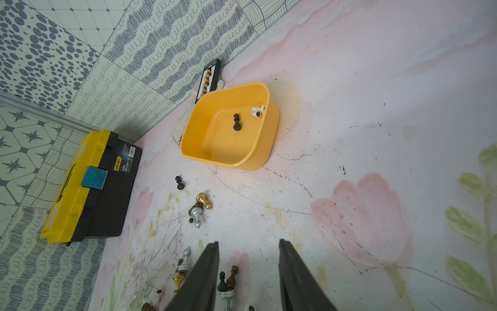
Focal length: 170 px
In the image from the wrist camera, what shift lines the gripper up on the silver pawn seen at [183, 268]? left 12.6 cm; down 26.4 cm
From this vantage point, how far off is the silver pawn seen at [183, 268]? 35.0 cm
